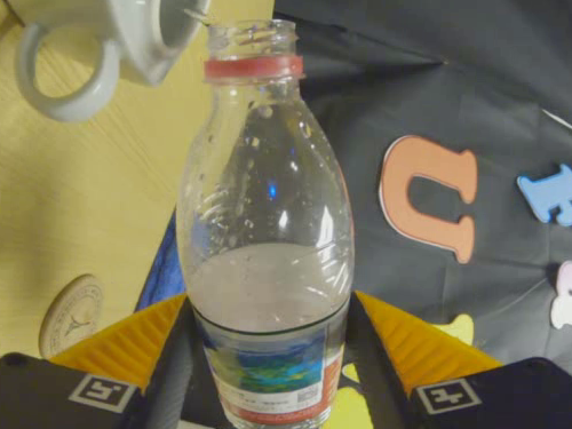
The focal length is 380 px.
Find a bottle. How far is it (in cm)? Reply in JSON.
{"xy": [264, 221], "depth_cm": 10.3}
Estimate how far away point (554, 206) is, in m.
0.76
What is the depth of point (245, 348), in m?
0.11
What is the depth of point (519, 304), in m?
0.66
